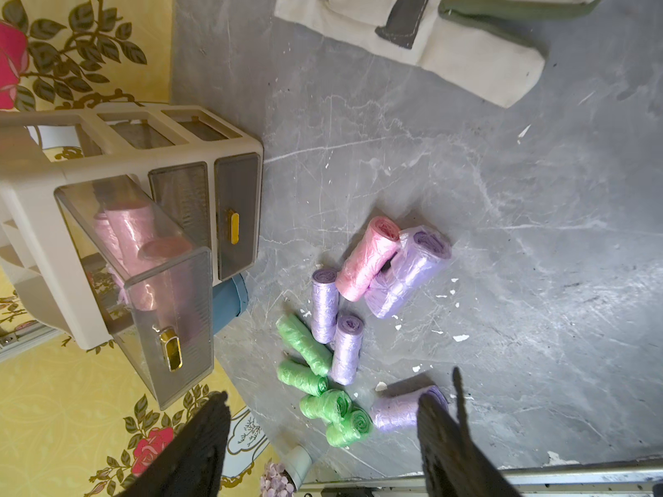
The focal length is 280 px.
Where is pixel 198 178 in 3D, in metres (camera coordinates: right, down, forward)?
(-0.156, -0.077, 0.320)

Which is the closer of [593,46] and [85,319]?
[593,46]

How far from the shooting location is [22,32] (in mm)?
340

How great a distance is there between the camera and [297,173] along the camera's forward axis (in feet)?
1.18

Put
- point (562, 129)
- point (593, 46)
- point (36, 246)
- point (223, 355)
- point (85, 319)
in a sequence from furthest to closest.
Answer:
point (223, 355), point (85, 319), point (36, 246), point (562, 129), point (593, 46)

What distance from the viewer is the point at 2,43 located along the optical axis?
33.4 cm

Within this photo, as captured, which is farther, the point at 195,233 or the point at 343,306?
the point at 343,306

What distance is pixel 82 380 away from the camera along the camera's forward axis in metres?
0.70

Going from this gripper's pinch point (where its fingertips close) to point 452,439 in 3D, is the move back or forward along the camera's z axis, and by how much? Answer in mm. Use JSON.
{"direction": "back", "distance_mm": 21}

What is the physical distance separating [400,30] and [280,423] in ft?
2.43

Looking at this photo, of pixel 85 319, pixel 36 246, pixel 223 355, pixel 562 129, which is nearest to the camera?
pixel 562 129

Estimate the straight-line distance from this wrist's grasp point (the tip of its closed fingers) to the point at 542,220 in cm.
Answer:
21.8

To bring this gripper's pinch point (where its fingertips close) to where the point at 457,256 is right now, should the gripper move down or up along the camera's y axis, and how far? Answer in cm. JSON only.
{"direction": "up", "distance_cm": 4.4}

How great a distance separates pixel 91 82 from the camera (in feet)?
1.39

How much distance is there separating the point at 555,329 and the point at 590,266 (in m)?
0.06

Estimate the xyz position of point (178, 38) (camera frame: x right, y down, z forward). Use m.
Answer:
(-0.239, -0.305, 0.422)

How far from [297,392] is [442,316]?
0.38 meters

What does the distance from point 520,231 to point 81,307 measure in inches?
16.79

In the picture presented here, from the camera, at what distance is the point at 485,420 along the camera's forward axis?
1.023 feet

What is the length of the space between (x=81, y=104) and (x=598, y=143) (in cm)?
65.0

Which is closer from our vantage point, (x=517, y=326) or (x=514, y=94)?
(x=514, y=94)

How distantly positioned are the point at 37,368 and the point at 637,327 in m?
1.09

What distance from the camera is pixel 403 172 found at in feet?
0.90

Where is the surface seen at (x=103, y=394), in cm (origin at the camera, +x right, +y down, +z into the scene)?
(-60.9, 36.2, 70.8)

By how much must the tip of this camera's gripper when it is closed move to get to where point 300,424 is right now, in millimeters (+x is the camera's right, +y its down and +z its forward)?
(-65, 307, 511)

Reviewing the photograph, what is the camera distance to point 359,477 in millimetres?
520

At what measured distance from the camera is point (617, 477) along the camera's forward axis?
249 millimetres
